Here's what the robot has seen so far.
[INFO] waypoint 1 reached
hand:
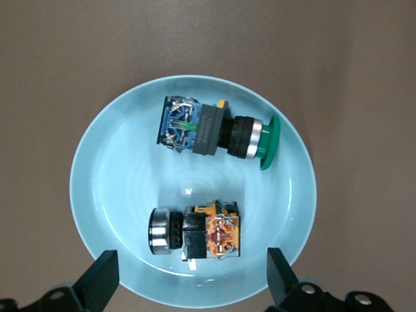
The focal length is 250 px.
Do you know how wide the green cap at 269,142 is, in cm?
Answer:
1.2 cm
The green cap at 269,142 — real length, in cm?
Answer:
3.7 cm
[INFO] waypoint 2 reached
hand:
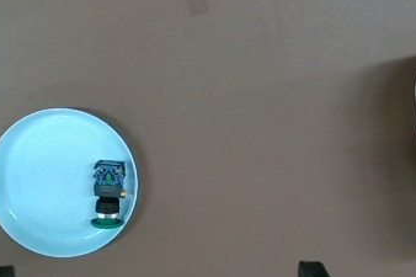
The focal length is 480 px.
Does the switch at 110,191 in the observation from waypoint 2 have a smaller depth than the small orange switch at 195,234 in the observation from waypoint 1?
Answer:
no
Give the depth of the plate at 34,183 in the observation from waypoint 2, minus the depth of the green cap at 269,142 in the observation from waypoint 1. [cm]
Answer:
43.4 cm
